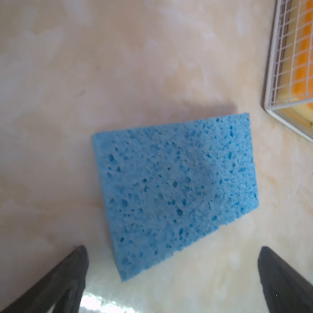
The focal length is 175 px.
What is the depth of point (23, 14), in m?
0.086
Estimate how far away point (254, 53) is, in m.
0.171
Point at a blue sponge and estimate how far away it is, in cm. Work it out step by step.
Position in the image: (174, 189)
Endpoints: (170, 123), (186, 246)
Size in the image = √((186 − 170)² + (246 − 123)²) = 124 px
Actual size ≈ 7.5 cm
Distance = focal length × actual size ÷ size in the image = 175 × 7.5 ÷ 124 = 10.6 cm
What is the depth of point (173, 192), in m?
0.109
